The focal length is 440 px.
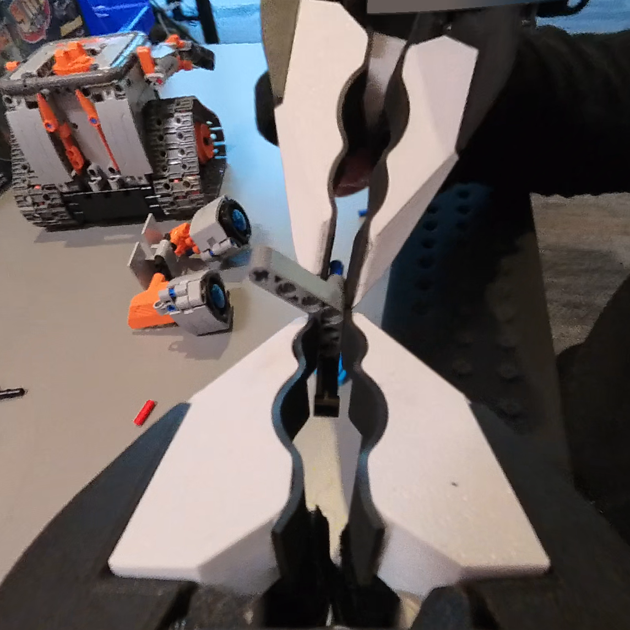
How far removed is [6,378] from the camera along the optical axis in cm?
29.4

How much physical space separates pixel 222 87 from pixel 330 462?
0.56 meters

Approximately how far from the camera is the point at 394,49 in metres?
0.18

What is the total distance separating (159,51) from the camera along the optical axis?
1.257 feet

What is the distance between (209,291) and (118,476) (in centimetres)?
21.2

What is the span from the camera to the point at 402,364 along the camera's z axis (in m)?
0.10

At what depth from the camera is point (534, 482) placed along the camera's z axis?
0.235 ft

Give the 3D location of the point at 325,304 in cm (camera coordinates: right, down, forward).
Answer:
(0.4, -0.2, 13.1)

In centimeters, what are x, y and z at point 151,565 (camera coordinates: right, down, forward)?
(-2.3, 3.6, 6.1)

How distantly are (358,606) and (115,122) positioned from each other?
1.145 ft

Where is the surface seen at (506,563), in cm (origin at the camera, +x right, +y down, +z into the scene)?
(2.8, 3.6, 5.9)

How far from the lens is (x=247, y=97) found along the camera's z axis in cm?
59.4

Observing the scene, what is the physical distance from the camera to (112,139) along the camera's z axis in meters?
0.35

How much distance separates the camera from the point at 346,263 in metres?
0.34

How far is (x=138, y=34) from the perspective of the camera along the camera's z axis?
1.274 ft

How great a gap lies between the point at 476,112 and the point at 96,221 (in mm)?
360
